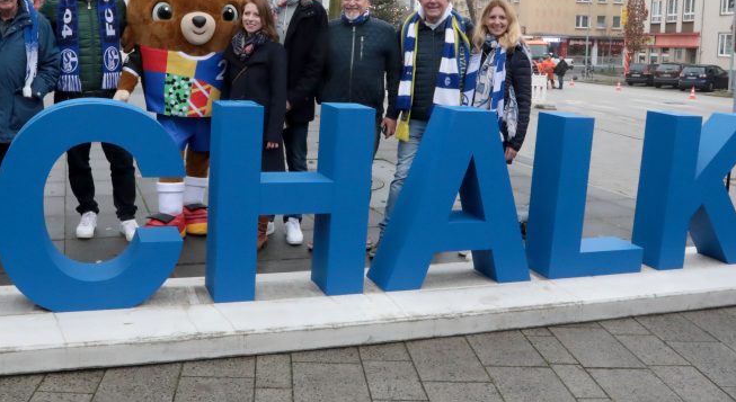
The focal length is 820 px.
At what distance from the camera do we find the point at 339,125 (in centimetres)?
454

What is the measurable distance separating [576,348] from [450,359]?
0.73 meters

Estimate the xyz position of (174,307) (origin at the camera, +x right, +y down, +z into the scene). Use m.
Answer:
(-1.03, 0.57, 4.33)

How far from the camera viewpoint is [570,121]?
5133 millimetres

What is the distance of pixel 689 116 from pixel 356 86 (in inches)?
83.4

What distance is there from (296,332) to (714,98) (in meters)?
33.0

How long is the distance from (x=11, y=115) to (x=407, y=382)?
10.1 ft

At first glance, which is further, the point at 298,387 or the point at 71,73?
the point at 71,73

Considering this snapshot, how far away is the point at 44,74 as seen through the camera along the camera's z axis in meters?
5.15

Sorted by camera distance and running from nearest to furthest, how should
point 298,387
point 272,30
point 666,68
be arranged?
point 298,387
point 272,30
point 666,68

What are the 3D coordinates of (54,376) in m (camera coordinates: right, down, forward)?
(-1.46, 0.82, 3.75)

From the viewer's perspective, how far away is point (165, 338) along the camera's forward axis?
3951mm

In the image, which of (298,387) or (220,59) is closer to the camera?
(298,387)

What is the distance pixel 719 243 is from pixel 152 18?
4.09 metres

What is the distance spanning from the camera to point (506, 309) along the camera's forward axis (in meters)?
4.72

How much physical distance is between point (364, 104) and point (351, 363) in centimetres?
213

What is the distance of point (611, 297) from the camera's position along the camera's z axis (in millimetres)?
5030

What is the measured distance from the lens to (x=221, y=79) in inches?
216

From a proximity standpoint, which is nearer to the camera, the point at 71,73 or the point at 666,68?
the point at 71,73

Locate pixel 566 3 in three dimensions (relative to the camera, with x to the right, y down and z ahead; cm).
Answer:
(1778, -1793, 7614)

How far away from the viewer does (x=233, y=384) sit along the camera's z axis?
379cm

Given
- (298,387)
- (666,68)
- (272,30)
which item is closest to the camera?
(298,387)

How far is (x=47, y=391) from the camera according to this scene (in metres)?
3.59
